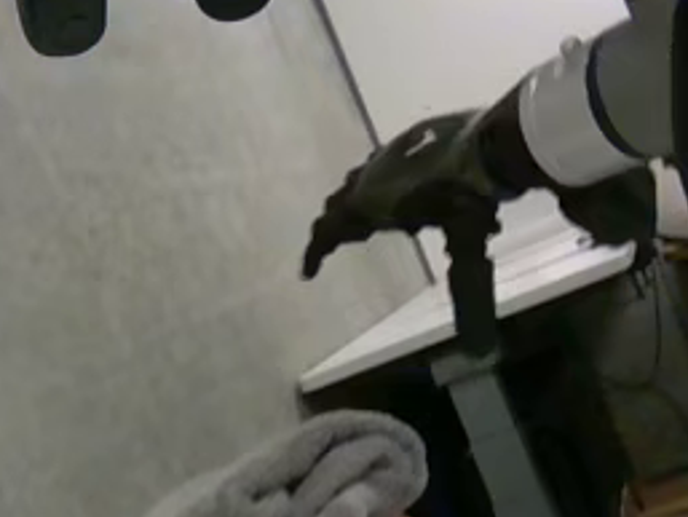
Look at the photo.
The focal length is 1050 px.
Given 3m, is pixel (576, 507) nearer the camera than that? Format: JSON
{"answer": true}
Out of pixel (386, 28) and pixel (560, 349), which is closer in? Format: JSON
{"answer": "pixel (560, 349)"}
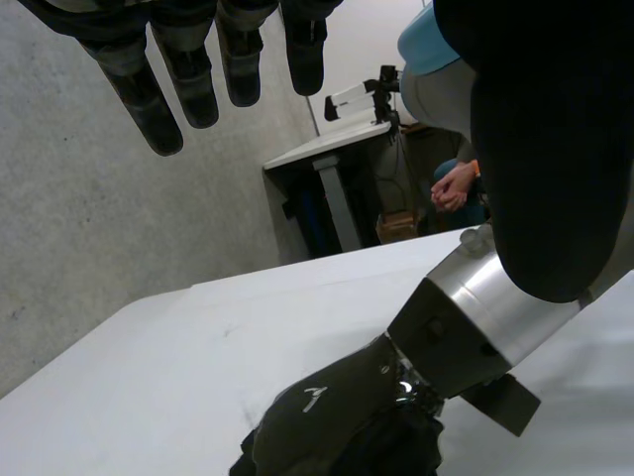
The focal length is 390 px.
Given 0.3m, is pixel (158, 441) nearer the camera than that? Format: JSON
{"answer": false}
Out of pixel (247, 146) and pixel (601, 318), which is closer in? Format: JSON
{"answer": "pixel (601, 318)"}
